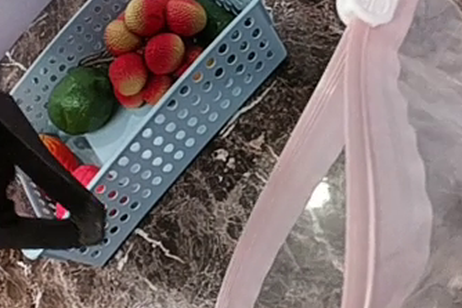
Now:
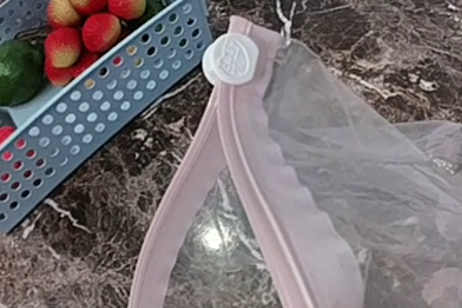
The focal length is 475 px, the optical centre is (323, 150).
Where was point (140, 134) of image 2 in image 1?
[221, 155]
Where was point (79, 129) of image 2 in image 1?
[158, 161]
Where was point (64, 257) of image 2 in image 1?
[160, 288]
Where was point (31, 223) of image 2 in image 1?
[124, 254]
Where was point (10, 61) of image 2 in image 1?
[77, 93]
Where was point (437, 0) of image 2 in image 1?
out of view
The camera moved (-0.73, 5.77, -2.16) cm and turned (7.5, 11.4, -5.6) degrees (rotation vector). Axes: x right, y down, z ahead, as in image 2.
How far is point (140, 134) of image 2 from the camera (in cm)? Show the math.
Match in image 1: (221, 155)
Lens distortion: too large to triangulate
Depth ~ 40.2 cm
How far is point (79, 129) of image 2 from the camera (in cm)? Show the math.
Match in image 1: (158, 161)
Lens distortion: too large to triangulate
Depth ~ 36.2 cm
